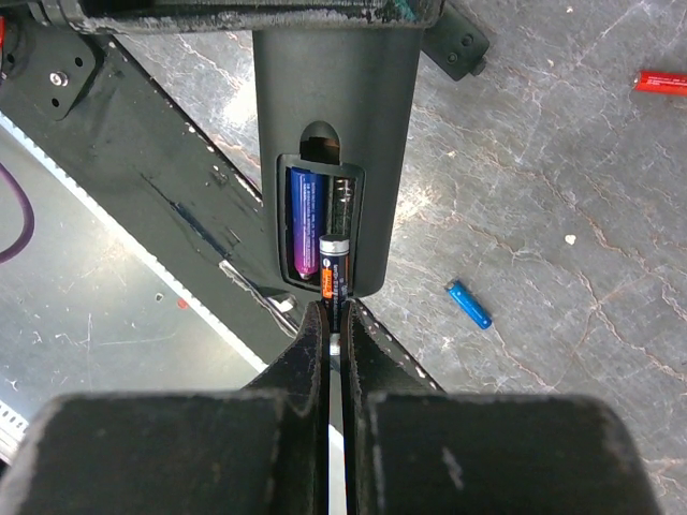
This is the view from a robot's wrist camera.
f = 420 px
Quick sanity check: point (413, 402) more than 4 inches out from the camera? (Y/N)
N

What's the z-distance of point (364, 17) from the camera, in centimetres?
Looks like 9.4 centimetres.

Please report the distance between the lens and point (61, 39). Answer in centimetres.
28.4 centimetres from the camera.

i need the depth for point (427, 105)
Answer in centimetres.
Depth: 26.1 centimetres.

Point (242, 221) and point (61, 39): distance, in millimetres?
~172 millimetres

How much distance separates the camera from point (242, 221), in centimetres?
About 32.7 centimetres from the camera.

